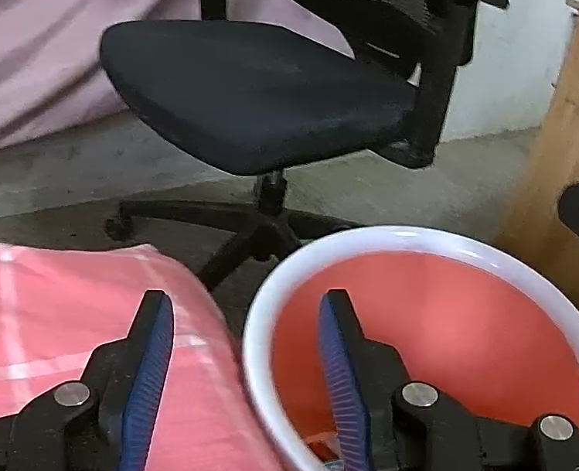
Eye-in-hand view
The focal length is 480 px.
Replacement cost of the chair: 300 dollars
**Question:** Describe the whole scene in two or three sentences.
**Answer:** A round red container with a white rim sits in the foreground, next to a pinkish-red cloth with pale stripes. Behind them is a black swivel chair on a grey floor, with pale fabric hanging at the upper left. Dark gripper fingers reach in from the bottom of the photo.

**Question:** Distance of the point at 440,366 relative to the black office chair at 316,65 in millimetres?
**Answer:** 473 mm

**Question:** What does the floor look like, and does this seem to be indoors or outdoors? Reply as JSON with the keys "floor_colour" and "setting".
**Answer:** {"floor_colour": "grey", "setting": "indoors"}

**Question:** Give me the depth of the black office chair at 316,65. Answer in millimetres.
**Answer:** 689 mm

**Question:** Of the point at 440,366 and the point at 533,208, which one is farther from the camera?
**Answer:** the point at 533,208

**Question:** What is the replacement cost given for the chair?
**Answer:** The replacement cost given for the chair is 300 dollars.

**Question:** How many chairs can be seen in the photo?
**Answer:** There is one chair in the photo.

